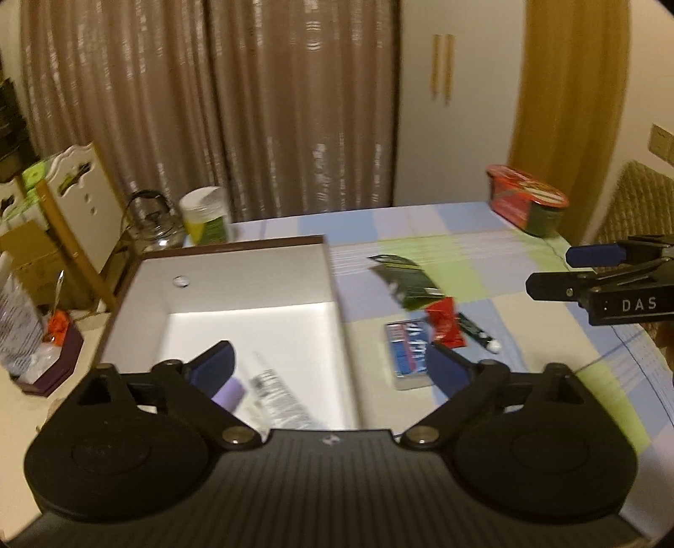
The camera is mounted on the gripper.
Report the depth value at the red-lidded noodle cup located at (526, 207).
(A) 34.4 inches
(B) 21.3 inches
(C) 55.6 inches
(B)
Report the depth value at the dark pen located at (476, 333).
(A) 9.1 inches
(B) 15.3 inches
(B)
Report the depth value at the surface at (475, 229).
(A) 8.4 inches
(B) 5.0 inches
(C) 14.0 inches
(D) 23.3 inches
(D)
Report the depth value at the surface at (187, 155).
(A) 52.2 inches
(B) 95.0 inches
(A)
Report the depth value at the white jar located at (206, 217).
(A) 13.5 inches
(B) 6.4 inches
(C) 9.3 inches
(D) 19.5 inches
(D)
